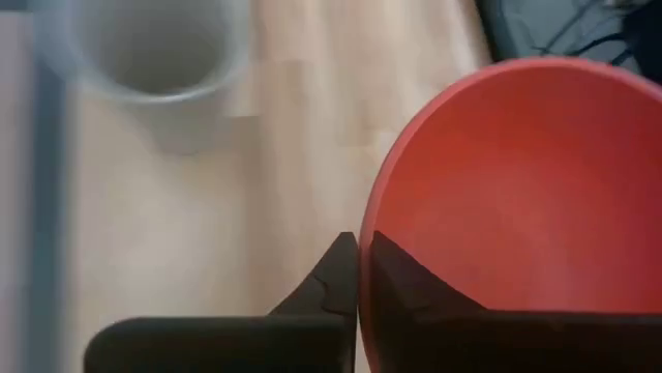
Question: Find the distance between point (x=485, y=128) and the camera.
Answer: 12.8 centimetres

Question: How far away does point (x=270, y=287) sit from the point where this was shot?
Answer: 24.1 centimetres

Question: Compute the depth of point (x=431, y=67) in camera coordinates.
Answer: 32.8 centimetres

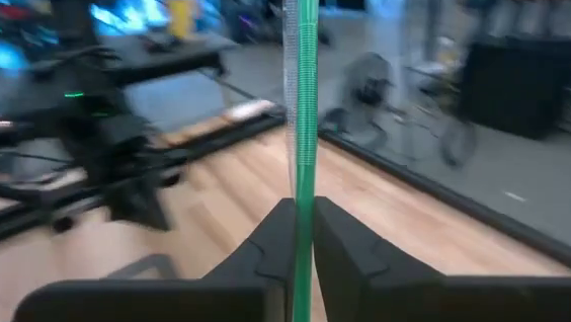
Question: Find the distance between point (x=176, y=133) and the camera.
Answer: 77.0 centimetres

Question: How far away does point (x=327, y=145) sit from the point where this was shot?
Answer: 69.5 centimetres

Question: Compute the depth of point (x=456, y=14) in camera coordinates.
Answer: 273.0 centimetres

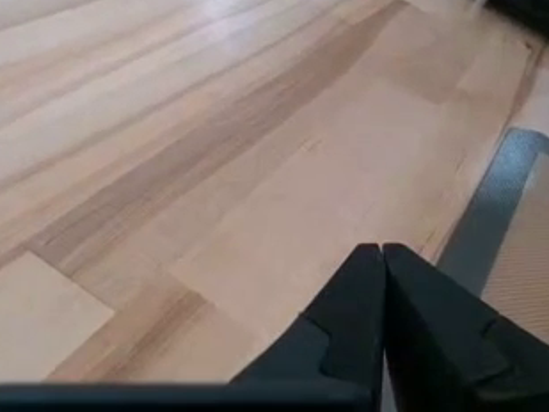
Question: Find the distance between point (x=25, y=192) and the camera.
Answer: 24.4 centimetres

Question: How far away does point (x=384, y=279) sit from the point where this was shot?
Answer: 8.8 centimetres

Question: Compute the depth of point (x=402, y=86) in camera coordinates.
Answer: 40.2 centimetres

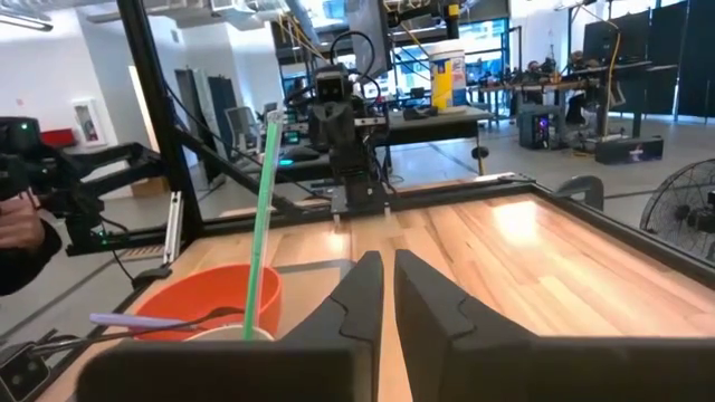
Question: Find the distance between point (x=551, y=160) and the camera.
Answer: 376.8 centimetres

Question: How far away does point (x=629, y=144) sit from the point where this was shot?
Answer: 341.5 centimetres

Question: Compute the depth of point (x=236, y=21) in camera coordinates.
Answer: 467.7 centimetres

